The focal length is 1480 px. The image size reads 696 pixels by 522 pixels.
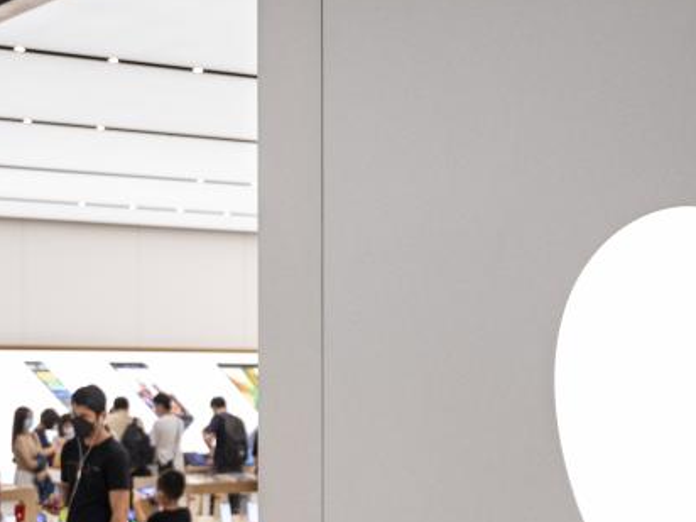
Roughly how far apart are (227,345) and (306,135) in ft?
50.6

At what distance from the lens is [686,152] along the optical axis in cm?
283

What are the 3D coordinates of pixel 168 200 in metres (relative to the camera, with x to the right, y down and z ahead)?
(-1.89, -0.64, 15.68)

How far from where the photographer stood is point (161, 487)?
731 centimetres

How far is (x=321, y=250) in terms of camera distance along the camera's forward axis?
392 centimetres

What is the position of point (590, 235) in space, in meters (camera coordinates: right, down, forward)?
(0.50, -0.05, 3.06)

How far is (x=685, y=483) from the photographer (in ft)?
9.27

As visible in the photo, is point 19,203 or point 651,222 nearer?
point 651,222

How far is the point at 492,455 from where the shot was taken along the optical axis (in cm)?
331

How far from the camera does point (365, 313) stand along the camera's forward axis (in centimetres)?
375

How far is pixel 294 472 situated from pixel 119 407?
10.5 metres

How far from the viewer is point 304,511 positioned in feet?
13.0

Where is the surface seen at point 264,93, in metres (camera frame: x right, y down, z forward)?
(-0.23, -0.46, 4.13)

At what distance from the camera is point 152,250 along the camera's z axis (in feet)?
61.0

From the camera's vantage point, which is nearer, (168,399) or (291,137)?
(291,137)

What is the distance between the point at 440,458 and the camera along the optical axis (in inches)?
137

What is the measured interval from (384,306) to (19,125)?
7.73m

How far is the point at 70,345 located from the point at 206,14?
10856mm

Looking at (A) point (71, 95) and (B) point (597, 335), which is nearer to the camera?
(B) point (597, 335)

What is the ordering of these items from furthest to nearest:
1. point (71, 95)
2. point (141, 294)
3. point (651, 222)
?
1. point (141, 294)
2. point (71, 95)
3. point (651, 222)

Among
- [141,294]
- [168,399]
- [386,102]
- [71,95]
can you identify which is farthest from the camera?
[141,294]

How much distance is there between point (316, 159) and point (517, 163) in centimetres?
83

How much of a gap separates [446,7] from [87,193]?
11818mm
